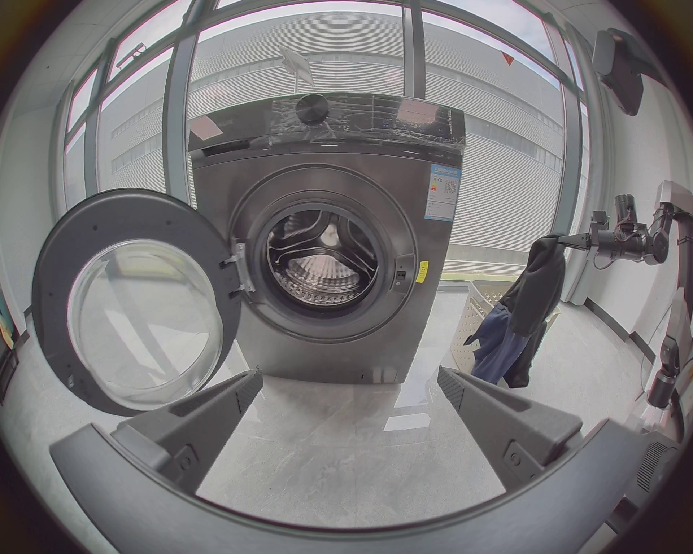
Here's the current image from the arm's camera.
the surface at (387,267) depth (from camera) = 420 millimetres
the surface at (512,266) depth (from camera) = 1284 millimetres
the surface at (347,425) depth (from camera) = 507 millimetres
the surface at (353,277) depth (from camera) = 761 millimetres
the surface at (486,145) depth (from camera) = 875 millimetres
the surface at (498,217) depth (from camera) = 1099 millimetres
